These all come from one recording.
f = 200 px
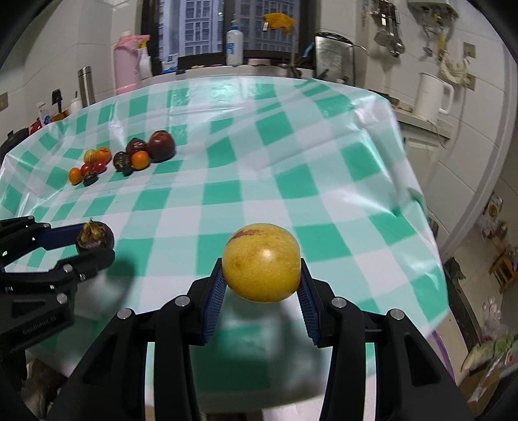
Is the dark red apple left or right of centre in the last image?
left
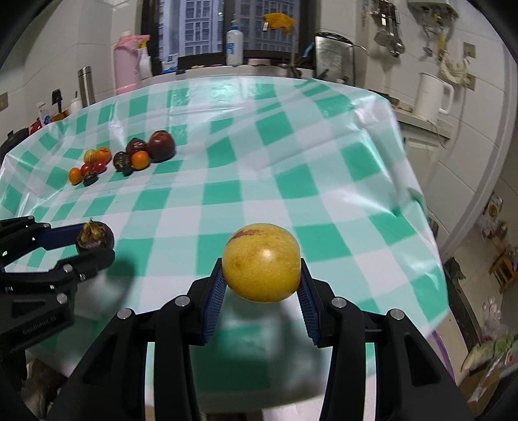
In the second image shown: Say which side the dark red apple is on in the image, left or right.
left
